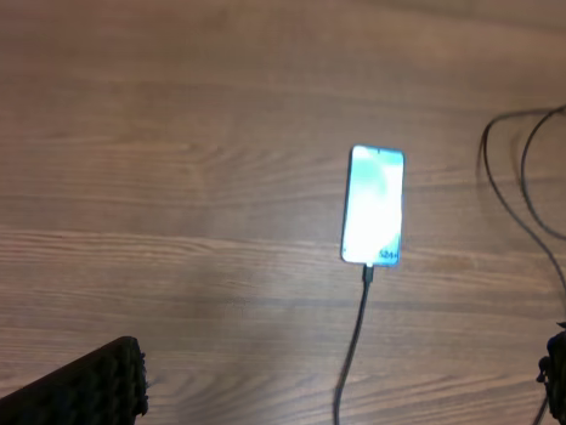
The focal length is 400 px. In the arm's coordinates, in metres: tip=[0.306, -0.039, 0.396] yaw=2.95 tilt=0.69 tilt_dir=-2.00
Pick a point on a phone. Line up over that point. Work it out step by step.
Phone: at (373, 202)
Going straight down, the gripper lands at: (269, 315)
Offset right in the picture ≈ 0.128 m
Offset up in the picture ≈ 0.147 m
Picture right, in the arm's axes = (cos(yaw), sin(yaw)) = (cos(2.95), sin(2.95)) = (-0.982, 0.190)
Picture up, in the arm's axes = (-sin(yaw), cos(yaw)) = (-0.190, -0.982)
Move = offset right × picture right + offset up × picture up = 0.128 × (-0.982, 0.190) + 0.147 × (-0.190, -0.982) = (-0.154, -0.120) m
Target = tip + move = (0.306, -0.039) + (-0.154, -0.120) = (0.152, -0.159) m
Length of the move = √((-0.154)² + (-0.120)²) = 0.195 m
Lined up to begin with (within 0.02 m)? 0.195 ≥ 0.02, so no
